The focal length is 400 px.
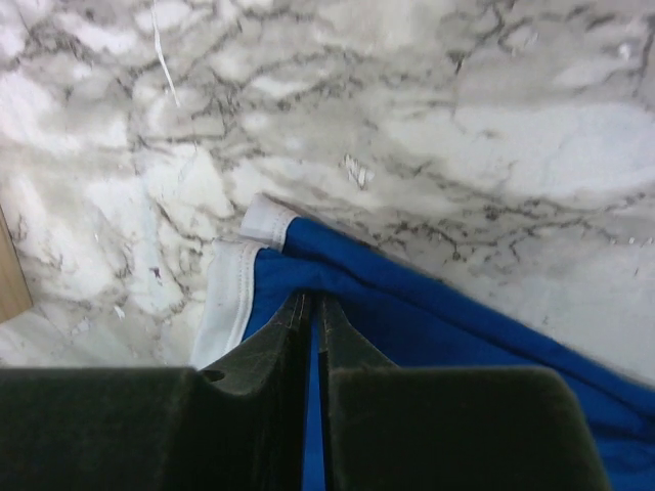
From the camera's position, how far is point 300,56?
0.396ft

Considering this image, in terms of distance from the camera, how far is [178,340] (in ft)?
0.663

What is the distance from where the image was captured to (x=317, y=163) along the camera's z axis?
13.2cm

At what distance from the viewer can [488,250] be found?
12.0cm

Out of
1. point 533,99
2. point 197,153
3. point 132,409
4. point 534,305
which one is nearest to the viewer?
point 132,409

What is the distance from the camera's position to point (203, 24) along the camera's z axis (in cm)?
12.9

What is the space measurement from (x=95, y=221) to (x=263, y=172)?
104 mm

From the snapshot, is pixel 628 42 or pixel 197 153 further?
pixel 197 153

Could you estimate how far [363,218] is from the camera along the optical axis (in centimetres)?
13.3

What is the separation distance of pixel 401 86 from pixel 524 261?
0.062 metres

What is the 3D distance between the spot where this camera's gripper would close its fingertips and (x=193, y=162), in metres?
0.070

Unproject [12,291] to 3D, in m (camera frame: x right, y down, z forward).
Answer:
(-0.191, 0.026, 0.238)

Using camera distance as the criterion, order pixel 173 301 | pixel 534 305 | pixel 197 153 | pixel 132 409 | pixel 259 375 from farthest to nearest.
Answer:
pixel 173 301 > pixel 197 153 > pixel 534 305 > pixel 259 375 > pixel 132 409

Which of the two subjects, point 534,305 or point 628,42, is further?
point 534,305

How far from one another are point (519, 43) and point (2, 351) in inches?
15.02

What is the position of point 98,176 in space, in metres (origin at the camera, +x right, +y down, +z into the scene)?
(-0.104, -0.032, 0.179)

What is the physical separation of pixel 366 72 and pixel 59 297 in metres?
0.224

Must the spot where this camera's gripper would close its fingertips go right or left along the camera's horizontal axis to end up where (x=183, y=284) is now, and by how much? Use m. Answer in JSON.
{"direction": "left", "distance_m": 0.062}

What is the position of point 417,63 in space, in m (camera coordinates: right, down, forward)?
(0.023, -0.050, 0.108)

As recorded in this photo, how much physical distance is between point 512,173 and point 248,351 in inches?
3.27

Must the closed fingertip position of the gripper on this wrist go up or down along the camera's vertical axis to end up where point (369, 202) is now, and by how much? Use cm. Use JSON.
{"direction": "up", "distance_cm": 3.4}

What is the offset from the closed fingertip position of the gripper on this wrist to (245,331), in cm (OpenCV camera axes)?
(-2.9, 1.4, 1.3)

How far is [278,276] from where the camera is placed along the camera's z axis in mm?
147

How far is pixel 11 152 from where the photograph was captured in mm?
199

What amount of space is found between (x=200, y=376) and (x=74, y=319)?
0.819ft

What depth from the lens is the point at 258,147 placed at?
139 mm

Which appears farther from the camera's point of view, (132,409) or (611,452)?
(611,452)
